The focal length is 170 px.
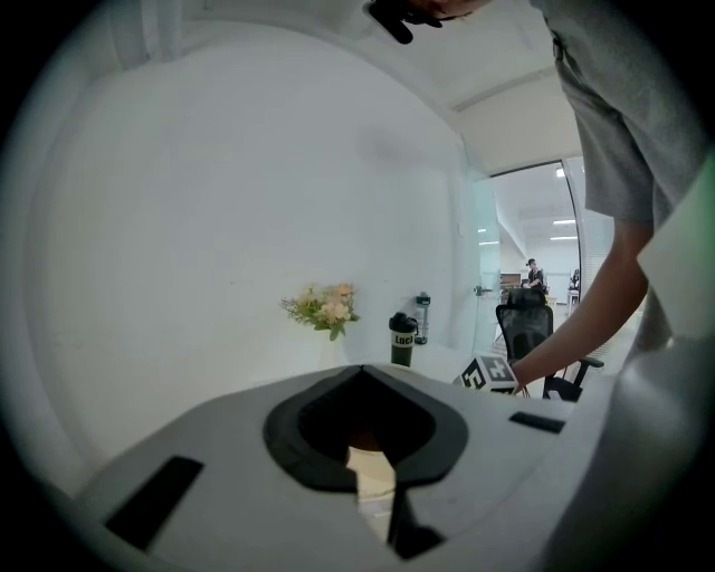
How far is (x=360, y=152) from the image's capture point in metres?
0.60

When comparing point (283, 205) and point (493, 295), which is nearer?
point (283, 205)

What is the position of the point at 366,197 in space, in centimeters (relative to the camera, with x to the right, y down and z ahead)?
(3.4, -34.7, 62.3)

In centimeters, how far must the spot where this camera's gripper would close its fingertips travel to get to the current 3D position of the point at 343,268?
49.0

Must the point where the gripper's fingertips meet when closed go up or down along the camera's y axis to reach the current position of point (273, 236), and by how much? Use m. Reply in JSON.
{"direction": "up", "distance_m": 0.196}

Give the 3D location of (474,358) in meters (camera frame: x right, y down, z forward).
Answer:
(0.193, 0.123, 0.236)

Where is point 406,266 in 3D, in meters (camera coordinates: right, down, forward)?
(0.218, -0.083, 0.753)

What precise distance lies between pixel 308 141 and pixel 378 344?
839 millimetres

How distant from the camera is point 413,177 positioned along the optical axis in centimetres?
77.1

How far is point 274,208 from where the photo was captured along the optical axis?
45.1cm

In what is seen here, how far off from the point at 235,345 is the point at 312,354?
24.3cm

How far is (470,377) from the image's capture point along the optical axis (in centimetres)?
22.8

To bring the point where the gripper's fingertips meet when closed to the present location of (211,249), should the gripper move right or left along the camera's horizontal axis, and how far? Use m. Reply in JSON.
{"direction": "left", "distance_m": 0.403}

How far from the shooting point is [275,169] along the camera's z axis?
1.441ft

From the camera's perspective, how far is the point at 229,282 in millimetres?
395

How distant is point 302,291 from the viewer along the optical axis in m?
0.51

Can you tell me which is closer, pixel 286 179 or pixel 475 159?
pixel 286 179

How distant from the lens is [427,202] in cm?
83.1

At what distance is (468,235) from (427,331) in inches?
33.65

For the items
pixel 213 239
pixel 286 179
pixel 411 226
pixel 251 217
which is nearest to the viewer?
pixel 213 239

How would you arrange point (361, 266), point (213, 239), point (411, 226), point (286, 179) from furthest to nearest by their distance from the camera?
point (411, 226)
point (361, 266)
point (286, 179)
point (213, 239)

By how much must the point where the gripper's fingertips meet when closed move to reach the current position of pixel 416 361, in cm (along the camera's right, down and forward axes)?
(21.8, 24.9, 49.9)

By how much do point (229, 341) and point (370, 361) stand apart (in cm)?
52.1

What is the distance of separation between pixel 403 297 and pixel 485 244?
115.6cm

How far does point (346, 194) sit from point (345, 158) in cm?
16.3

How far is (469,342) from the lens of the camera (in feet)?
4.07

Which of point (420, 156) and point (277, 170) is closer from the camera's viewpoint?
point (277, 170)
